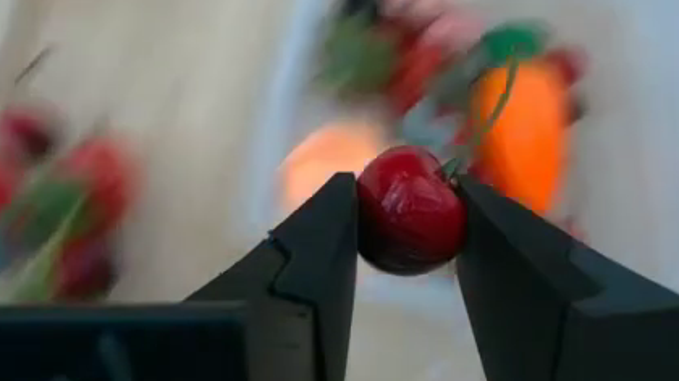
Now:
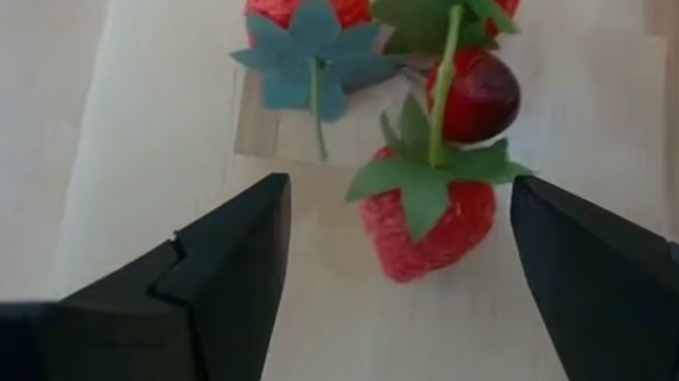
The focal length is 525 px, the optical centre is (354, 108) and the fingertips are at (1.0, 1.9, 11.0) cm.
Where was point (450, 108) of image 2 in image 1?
[52, 274]
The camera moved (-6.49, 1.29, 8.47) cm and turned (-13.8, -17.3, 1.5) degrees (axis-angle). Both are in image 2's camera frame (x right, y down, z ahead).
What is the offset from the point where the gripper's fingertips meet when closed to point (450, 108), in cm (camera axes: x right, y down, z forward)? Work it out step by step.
In image 1: (52, 274)
Lens distortion: small
Corrected for the turn = (52, 274) rotated by (13.8, 17.3, -1.5) degrees = (247, 136)
Parallax in x = 247 - 450 = -203 px
Pixels from centre = 247 - 354 = -107 px
Depth = (focal length × move right - pixels from centre × move ahead) / parallax = (525 × (-6.49) - (-107) × 8.47) / (-203) = (-3407.25 - (-906.29)) / (-203) = -2500.96 / (-203) = 12.3 cm
Right of the camera = (x - centre x) × depth / focal length = (450 - 354) × 12.3 / 525 = 2.2 cm
Down from the camera = (y - centre y) × depth / focal length = (108 - 108) × 12.3 / 525 = 0.0 cm
Offset = (right, down, depth) - fingertips = (2.2, 0.0, 12.3) - (1.0, 1.9, 11.0) = (1.2, -1.9, 1.3) cm
If I closed now, would that point be between the fingertips? no
